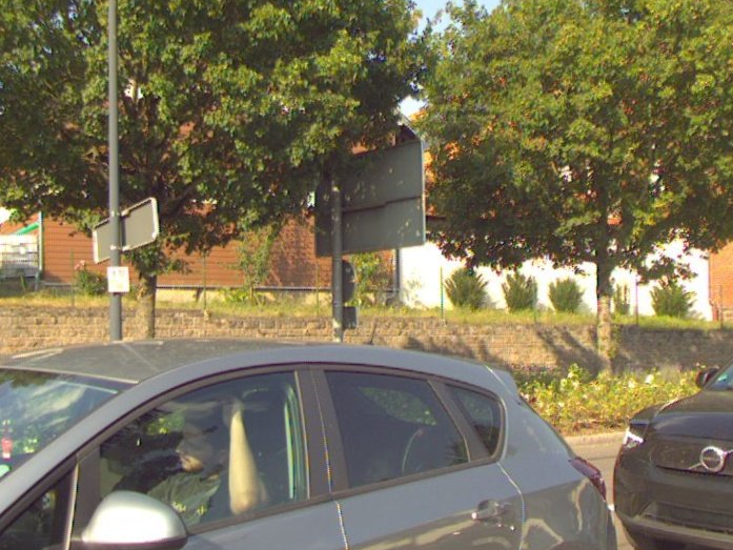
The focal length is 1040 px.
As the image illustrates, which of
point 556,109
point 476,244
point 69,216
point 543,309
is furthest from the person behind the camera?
point 543,309

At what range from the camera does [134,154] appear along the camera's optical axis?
46.1ft

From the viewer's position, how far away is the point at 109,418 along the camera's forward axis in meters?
2.73

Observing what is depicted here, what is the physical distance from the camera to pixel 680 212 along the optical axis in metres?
20.3

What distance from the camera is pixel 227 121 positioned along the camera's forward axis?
11.9 metres

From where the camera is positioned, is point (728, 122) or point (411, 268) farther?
point (411, 268)

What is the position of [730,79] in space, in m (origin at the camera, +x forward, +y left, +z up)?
(17.25, -5.64, 2.92)

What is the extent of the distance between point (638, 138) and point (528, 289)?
39.3ft

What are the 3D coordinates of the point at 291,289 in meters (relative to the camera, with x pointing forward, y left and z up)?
(28.60, 2.08, -0.40)

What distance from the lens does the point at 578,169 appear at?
1874 cm

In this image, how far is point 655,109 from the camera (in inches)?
735

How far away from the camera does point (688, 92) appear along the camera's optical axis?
18.6 m

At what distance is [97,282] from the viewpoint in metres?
25.6

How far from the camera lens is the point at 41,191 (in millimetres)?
13746

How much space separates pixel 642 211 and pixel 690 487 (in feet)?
40.5

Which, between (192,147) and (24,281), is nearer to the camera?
(192,147)

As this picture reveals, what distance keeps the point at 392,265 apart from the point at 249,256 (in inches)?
192

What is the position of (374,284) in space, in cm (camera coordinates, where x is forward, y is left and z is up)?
(2902, -17, -27)

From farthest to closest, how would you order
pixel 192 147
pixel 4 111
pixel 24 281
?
pixel 24 281 > pixel 192 147 > pixel 4 111

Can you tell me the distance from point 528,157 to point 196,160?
6708mm

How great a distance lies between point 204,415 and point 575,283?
30.0 metres

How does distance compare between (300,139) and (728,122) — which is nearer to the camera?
(300,139)

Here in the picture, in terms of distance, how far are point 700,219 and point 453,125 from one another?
5.55 metres
